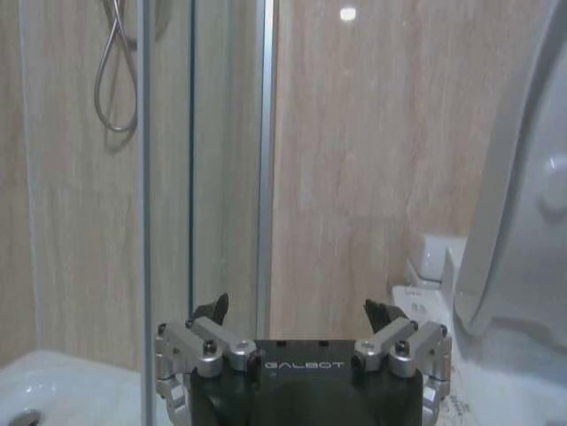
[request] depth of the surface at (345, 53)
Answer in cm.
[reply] Maybe 72.4 centimetres.
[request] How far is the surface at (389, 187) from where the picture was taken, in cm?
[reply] It's about 71.5 centimetres away.
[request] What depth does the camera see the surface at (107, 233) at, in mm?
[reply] 880 millimetres from the camera.
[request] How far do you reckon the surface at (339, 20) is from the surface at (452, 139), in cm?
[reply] Close to 35.7 centimetres.
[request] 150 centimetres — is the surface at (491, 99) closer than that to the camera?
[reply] yes
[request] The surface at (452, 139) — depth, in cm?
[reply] Estimated at 68.7 centimetres.
